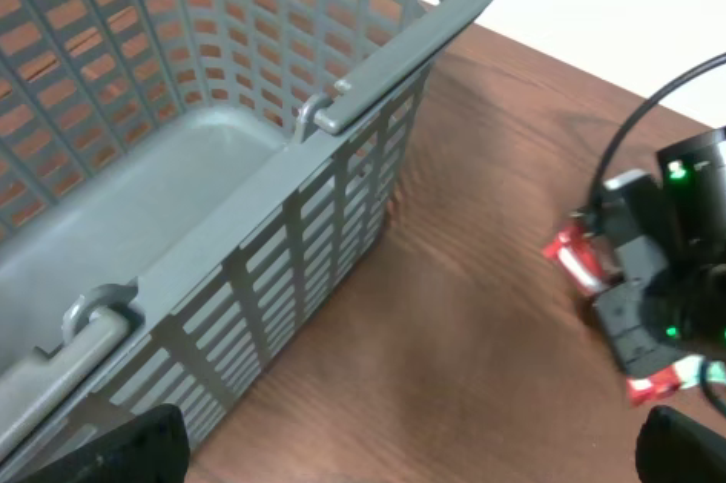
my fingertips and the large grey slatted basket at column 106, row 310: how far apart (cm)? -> 9.8
